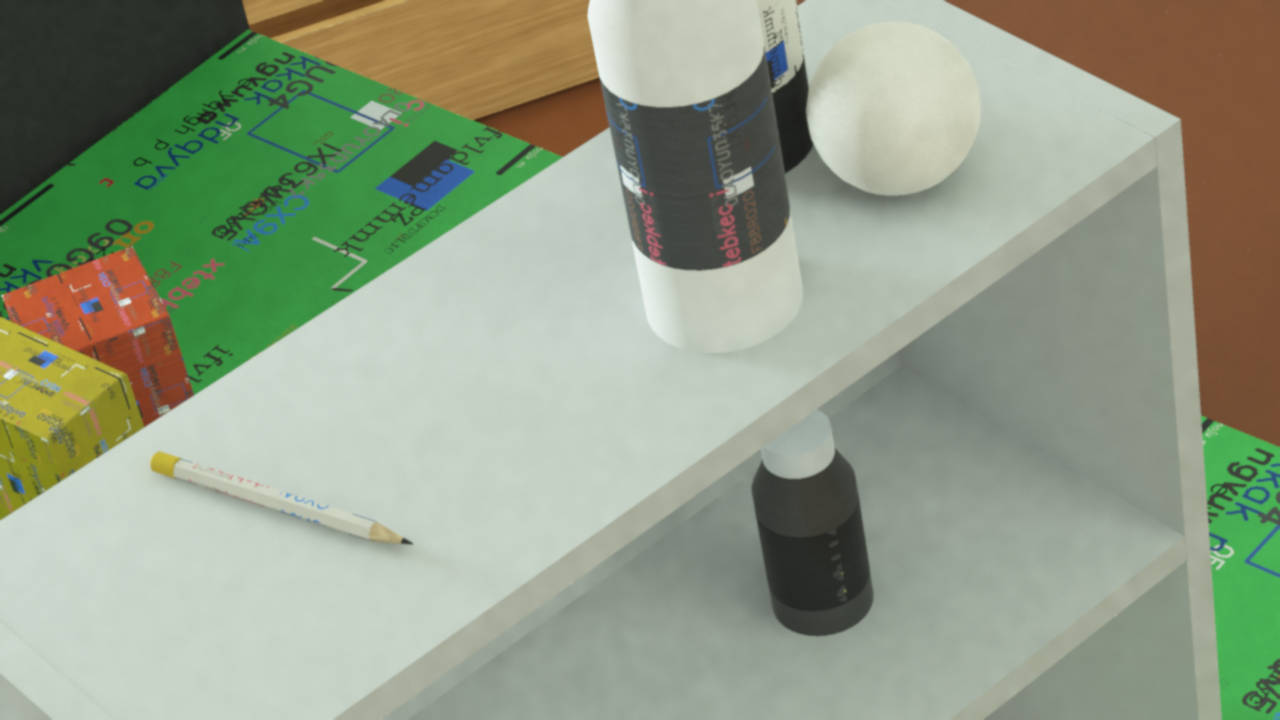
Give the depth of the ball near column 893, row 108 relative to the camera. 1.35 m.
Give the depth of the bottle near column 812, row 531 relative to the camera. 1.48 m.
Give the depth of the pencil near column 273, row 499 relative to the camera. 1.31 m.
Give the depth of the point at column 550, row 142 relative to the camera. 3.34 m.
Give the depth of the point at column 1165, row 708 relative to the camera. 1.63 m.
Give the depth of the point at column 229, row 46 relative to the camera. 2.34 m.
The point at column 776, row 107 is how far from the camera? 1.40 m.
Tell me the distance from the viewpoint to the point at column 1210, row 473. 1.90 m.
